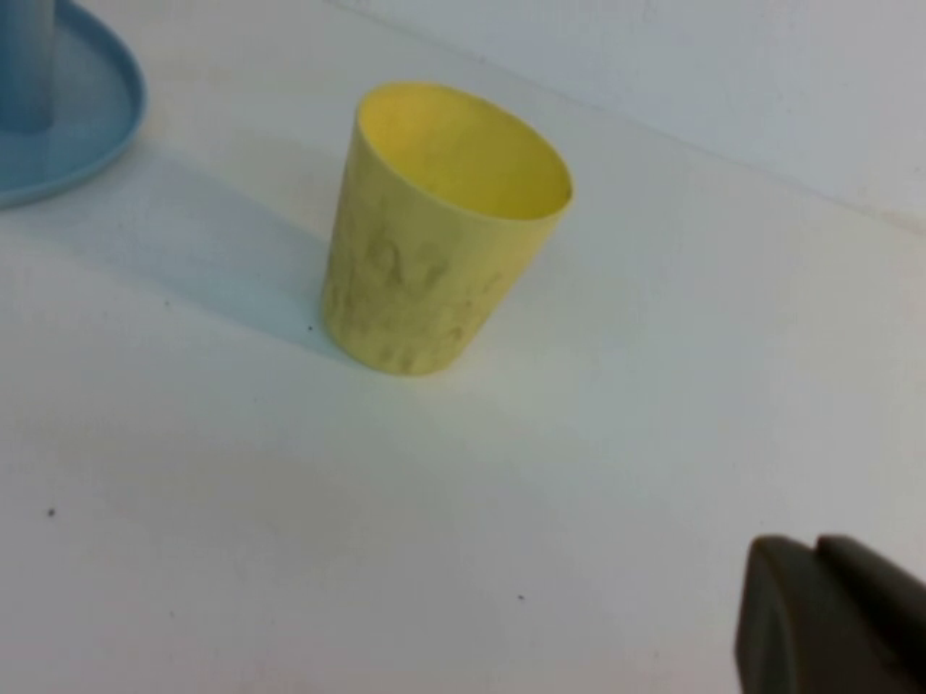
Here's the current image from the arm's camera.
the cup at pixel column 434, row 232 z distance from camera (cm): 27.2
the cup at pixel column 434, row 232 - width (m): 0.069
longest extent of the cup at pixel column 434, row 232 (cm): 10.4
